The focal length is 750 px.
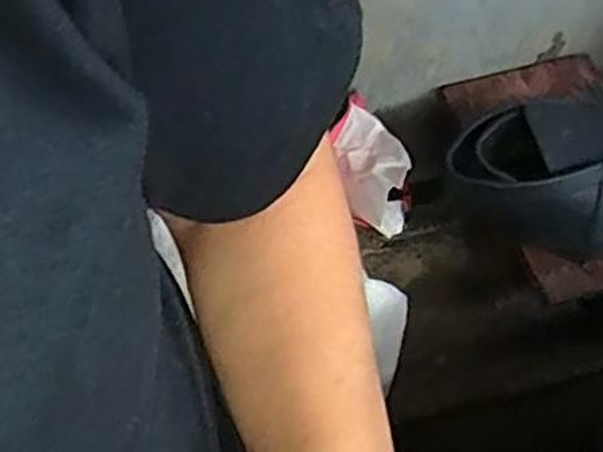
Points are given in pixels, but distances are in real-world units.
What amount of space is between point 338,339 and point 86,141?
0.540 ft

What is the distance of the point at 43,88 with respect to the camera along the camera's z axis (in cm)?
15.6

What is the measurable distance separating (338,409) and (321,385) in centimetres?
1.2

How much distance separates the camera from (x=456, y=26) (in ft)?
2.616

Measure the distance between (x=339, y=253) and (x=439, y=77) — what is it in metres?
0.581

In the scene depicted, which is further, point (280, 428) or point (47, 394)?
point (280, 428)

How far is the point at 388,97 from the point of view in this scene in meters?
0.859

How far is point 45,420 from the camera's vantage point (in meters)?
0.171

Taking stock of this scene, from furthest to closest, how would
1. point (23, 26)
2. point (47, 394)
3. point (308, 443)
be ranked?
point (308, 443)
point (47, 394)
point (23, 26)

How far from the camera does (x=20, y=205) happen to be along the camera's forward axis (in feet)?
0.527

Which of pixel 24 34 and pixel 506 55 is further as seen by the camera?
pixel 506 55

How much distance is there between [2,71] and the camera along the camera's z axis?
15.0 centimetres

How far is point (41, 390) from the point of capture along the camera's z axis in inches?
6.63

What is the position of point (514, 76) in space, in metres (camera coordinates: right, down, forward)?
(0.240, -0.167, 0.858)

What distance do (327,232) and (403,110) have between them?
57.9 cm

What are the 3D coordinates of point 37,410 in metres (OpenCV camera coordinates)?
(-0.060, 0.042, 0.168)

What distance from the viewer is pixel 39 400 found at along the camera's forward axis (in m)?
0.168

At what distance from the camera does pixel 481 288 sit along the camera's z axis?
825 mm

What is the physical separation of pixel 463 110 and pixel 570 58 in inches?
5.26

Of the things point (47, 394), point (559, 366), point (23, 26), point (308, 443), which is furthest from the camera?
point (559, 366)

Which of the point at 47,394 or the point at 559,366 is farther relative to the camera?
the point at 559,366

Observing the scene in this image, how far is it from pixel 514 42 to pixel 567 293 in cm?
29.2

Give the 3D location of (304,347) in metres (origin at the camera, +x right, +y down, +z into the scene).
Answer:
(0.001, 0.048, 0.296)
